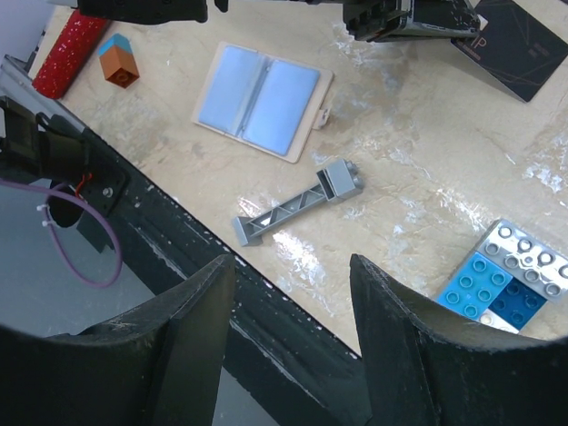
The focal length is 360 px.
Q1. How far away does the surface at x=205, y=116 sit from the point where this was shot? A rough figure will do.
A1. Roughly 17 inches from the viewpoint.

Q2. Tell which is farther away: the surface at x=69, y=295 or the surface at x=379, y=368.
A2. The surface at x=69, y=295, by depth.

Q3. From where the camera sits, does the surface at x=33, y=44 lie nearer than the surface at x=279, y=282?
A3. No

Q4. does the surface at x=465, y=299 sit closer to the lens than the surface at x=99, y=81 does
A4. Yes

